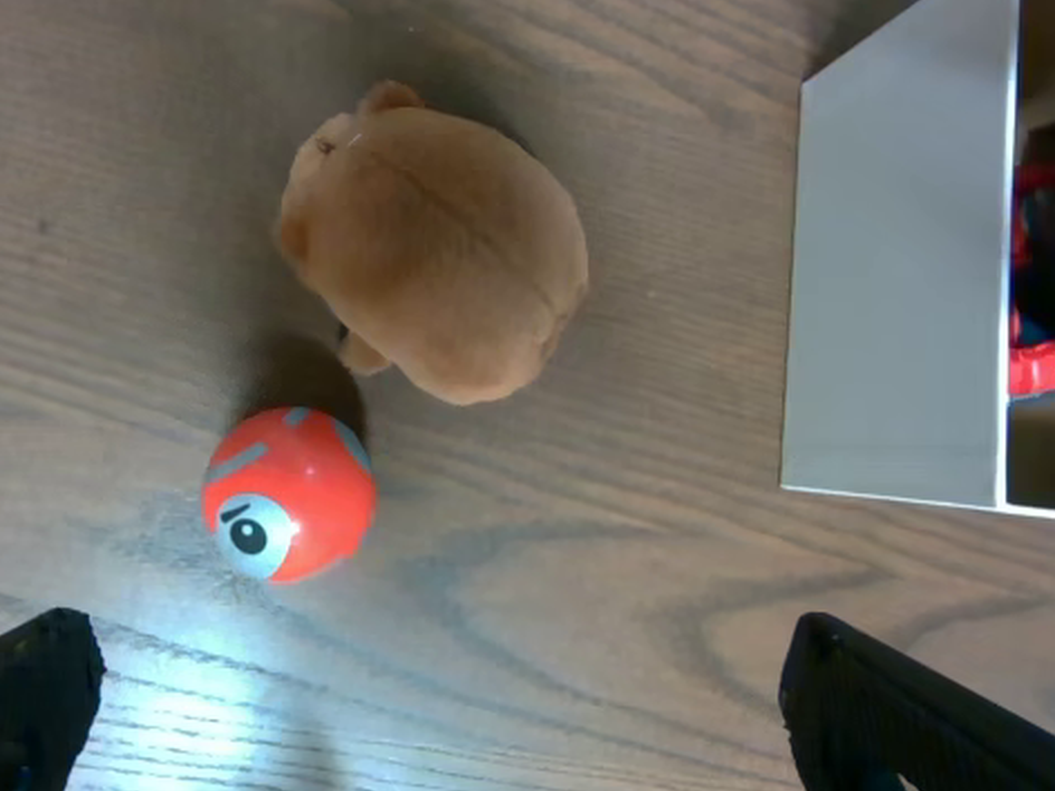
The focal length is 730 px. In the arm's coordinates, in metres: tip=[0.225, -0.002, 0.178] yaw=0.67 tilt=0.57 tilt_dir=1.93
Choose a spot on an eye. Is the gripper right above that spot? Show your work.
Eye: pixel (258, 528)
Going straight down, the gripper lands at: (343, 534)
Gap right in the picture ~ -0.026 m
Gap up in the picture ~ 0.003 m
Picture right, in the arm's axes = (cos(yaw), sin(yaw)) = (cos(0.67), sin(0.67)) = (0.784, 0.621)
Picture up, in the arm's axes = (-sin(yaw), cos(yaw)) = (-0.621, 0.784)
Move = gap right * picture right + gap up * picture up = -0.026 * (0.784, 0.621) + 0.003 * (-0.621, 0.784) = (-0.022, -0.014) m
New position = tip + move = (0.225, -0.002) + (-0.022, -0.014) = (0.203, -0.016) m
Distance to move = sqrt((-0.022)**2 + (-0.014)**2) = 0.026 m
Lined up (within 0.02 m)? 0.026 >= 0.02, so no
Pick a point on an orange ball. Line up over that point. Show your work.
Orange ball: pixel (287, 490)
Going straight down, the gripper lands at: (343, 534)
Gap right in the picture ~ -0.018 m
Gap up in the picture ~ 0.014 m
Picture right, in the arm's axes = (cos(yaw), sin(yaw)) = (cos(0.67), sin(0.67)) = (0.784, 0.621)
Picture up, in the arm's axes = (-sin(yaw), cos(yaw)) = (-0.621, 0.784)
Move = gap right * picture right + gap up * picture up = -0.018 * (0.784, 0.621) + 0.014 * (-0.621, 0.784) = (-0.023, 0.000) m
New position = tip + move = (0.225, -0.002) + (-0.023, 0.000) = (0.202, -0.002) m
Distance to move = sqrt((-0.023)**2 + 0.000**2) = 0.023 m
Already lined up (within 0.02 m)? 0.023 >= 0.02, so no
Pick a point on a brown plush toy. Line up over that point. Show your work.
Brown plush toy: pixel (432, 233)
Going straight down, the gripper lands at: (343, 534)
Gap right in the picture ~ 0.023 m
Gap up in the picture ~ 0.092 m
Picture right, in the arm's axes = (cos(yaw), sin(yaw)) = (cos(0.67), sin(0.67)) = (0.784, 0.621)
Picture up, in the arm's axes = (-sin(yaw), cos(yaw)) = (-0.621, 0.784)
Move = gap right * picture right + gap up * picture up = 0.023 * (0.784, 0.621) + 0.092 * (-0.621, 0.784) = (-0.039, 0.086) m
New position = tip + move = (0.225, -0.002) + (-0.039, 0.086) = (0.186, 0.084) m
Distance to move = sqrt((-0.039)**2 + 0.086**2) = 0.094 m
Already lined up (within 0.02 m)? 0.094 >= 0.02, so no
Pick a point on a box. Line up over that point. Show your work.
Box: pixel (908, 430)
Going straight down, the gripper lands at: (343, 534)
Gap right in the picture ~ 0.191 m
Gap up in the picture ~ 0.035 m
Picture right, in the arm's axes = (cos(yaw), sin(yaw)) = (cos(0.67), sin(0.67)) = (0.784, 0.621)
Picture up, in the arm's axes = (-sin(yaw), cos(yaw)) = (-0.621, 0.784)
Move = gap right * picture right + gap up * picture up = 0.191 * (0.784, 0.621) + 0.035 * (-0.621, 0.784) = (0.128, 0.146) m
New position = tip + move = (0.225, -0.002) + (0.128, 0.146) = (0.353, 0.144) m
Distance to move = sqrt(0.128**2 + 0.146**2) = 0.194 m
Already lined up (within 0.02 m)? 0.194 >= 0.02, so no
